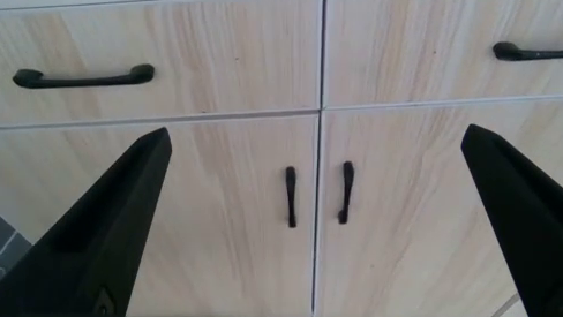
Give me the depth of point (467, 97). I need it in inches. Around 17.2in.
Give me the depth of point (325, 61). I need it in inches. Around 14.7in.
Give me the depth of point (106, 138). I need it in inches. Around 17.6in.
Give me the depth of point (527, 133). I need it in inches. Around 19.5in.
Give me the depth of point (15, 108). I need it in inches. Around 15.8in.
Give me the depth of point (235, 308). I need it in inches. Around 34.8in.
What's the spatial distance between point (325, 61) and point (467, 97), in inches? Around 7.4in.
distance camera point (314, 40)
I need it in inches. Around 13.9in.
